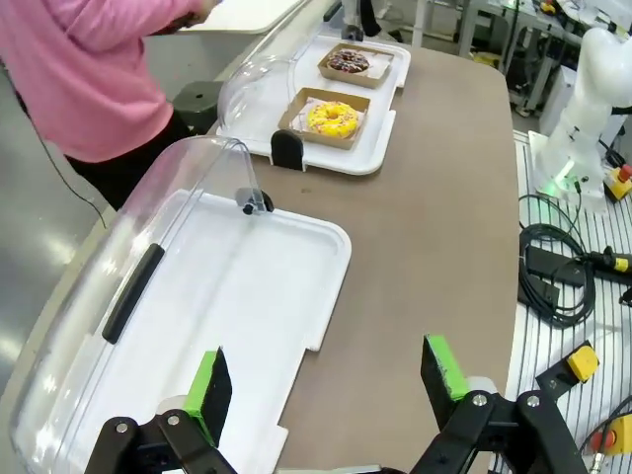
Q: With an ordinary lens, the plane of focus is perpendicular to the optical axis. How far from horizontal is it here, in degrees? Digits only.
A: 32
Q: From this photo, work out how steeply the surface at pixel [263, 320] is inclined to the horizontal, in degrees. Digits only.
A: 1
